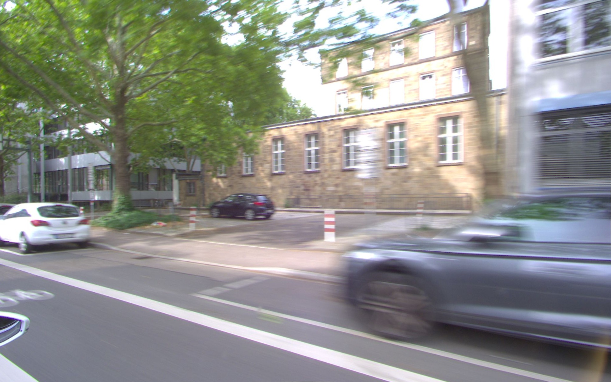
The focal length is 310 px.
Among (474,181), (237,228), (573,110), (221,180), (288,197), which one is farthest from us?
(221,180)

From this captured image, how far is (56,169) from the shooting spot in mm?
46798

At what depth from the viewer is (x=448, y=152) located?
842 inches

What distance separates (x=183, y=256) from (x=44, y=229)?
4.44m

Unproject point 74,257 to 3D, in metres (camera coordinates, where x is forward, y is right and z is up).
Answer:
(8.63, -6.39, -1.61)

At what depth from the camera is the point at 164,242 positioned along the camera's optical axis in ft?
35.9

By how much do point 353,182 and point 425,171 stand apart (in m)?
5.43

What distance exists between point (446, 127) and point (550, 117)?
11905mm

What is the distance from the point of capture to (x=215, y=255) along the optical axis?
8.81 metres

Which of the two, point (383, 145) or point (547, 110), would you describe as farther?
point (383, 145)

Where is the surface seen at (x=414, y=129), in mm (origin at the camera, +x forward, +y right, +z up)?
(22227, 7759, 4627)

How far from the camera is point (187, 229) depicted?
13.2 m

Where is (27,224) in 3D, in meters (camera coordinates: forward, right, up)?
(9.32, -8.31, -0.79)

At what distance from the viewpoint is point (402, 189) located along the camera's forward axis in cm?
2274

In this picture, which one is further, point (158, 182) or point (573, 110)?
point (158, 182)

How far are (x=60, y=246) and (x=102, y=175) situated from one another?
3451 centimetres

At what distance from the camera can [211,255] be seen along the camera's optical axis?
29.3 feet

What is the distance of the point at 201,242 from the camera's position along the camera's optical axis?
10.8 m

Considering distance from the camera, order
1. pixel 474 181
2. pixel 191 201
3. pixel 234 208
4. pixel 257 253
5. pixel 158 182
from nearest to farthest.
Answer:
pixel 257 253 < pixel 234 208 < pixel 474 181 < pixel 191 201 < pixel 158 182

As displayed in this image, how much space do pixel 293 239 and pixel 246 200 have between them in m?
7.61

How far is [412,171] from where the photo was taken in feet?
73.4

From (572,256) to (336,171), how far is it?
75.1 feet

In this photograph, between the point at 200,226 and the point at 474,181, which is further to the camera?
the point at 474,181
